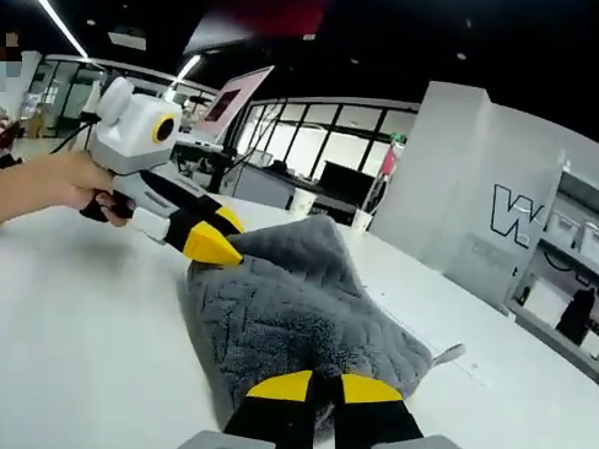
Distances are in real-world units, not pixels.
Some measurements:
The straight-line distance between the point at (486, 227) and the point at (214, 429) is 270.9 cm.
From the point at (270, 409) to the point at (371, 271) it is 50.1 cm.
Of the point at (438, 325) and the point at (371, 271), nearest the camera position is the point at (438, 325).
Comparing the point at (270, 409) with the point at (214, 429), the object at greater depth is the point at (214, 429).
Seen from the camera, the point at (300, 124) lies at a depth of 521.2 cm.
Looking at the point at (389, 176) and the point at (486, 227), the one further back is the point at (389, 176).
